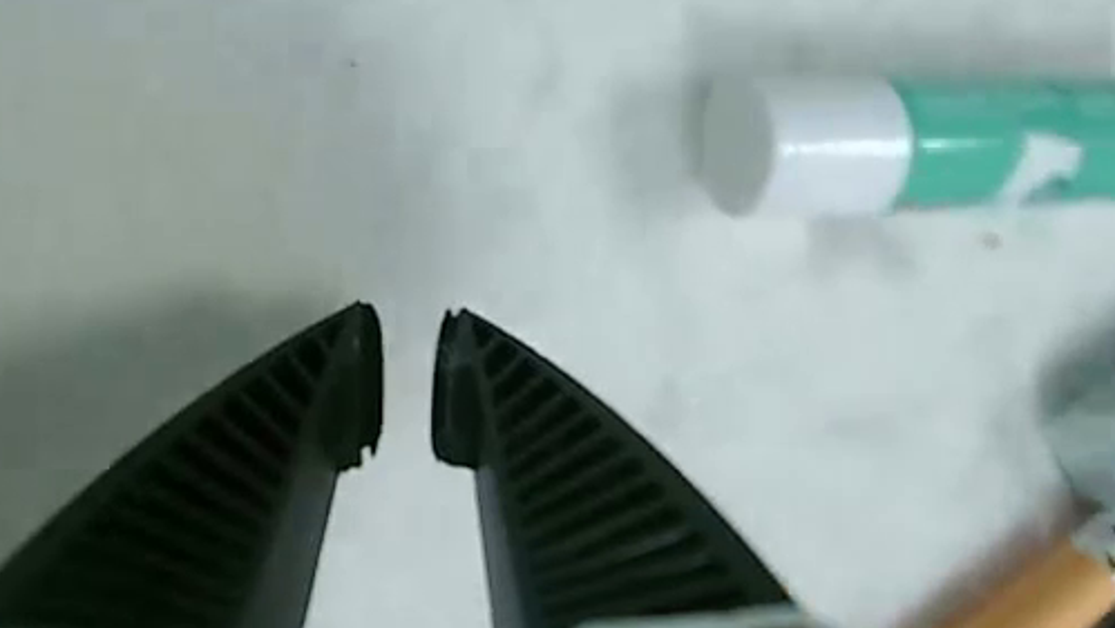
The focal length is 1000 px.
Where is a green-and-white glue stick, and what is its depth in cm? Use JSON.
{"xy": [796, 146], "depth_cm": 14.6}
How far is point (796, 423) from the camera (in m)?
0.166
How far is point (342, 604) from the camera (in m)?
0.148
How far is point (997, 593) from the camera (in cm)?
17.3
